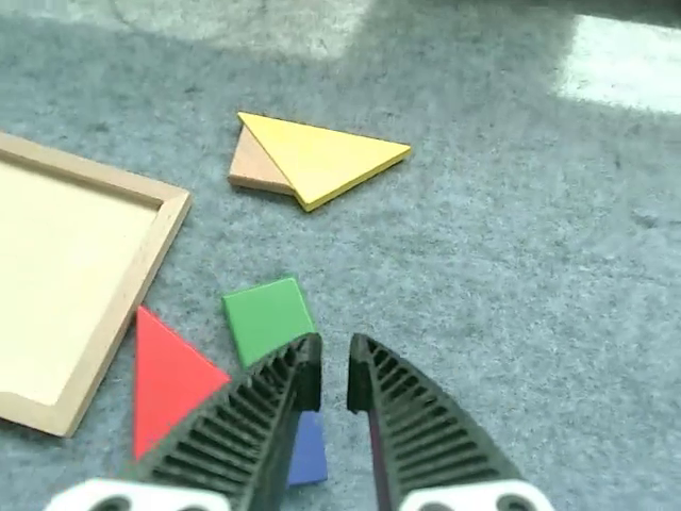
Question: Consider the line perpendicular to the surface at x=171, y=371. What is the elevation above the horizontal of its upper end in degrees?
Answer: roughly 89°

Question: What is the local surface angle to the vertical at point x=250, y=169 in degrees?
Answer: roughly 89°

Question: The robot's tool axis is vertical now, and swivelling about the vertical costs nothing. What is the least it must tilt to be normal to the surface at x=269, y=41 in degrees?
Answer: roughly 0°

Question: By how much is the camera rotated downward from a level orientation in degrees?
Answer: roughly 65°

